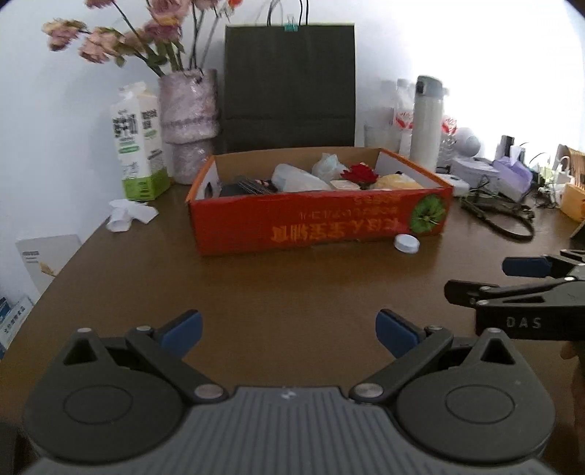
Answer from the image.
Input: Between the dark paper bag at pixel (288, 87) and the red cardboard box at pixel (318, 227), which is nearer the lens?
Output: red cardboard box
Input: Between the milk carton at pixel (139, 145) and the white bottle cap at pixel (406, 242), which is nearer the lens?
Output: white bottle cap
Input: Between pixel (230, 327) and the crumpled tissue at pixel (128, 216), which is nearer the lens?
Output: pixel (230, 327)
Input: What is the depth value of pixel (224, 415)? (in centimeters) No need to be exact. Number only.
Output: 5
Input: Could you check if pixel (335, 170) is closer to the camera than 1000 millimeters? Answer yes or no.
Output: Yes
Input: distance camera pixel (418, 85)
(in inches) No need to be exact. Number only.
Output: 17
